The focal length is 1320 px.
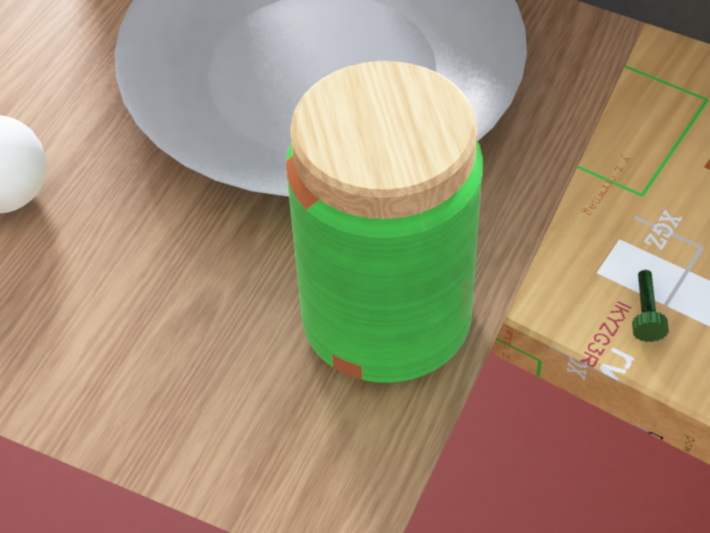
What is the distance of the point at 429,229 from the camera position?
0.453 metres

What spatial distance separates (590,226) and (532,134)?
0.194ft

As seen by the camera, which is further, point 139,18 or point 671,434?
point 139,18

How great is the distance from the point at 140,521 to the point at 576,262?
69.7 cm

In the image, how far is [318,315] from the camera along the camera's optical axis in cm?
50.8

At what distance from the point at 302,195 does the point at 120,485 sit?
0.138 metres

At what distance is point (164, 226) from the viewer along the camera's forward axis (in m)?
0.583

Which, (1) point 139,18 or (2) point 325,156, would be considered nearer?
(2) point 325,156

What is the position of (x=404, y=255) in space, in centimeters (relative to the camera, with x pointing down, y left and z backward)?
(-0.4, -1.7, -46.0)

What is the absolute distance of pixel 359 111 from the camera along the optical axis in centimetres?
46.0

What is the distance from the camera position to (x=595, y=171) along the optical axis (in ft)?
1.958

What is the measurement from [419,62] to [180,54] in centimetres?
11.5

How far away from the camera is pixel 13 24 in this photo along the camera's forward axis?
26.24 inches

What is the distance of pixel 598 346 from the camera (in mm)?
539

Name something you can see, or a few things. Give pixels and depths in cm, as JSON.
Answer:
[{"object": "bolt", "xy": [648, 317], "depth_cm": 53.0}, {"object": "jar", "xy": [384, 218], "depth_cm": 45.0}]

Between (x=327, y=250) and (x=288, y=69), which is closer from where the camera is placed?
(x=327, y=250)

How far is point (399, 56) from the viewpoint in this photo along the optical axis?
639mm

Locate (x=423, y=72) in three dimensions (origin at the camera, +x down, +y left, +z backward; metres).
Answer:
(-0.069, -0.024, -0.471)
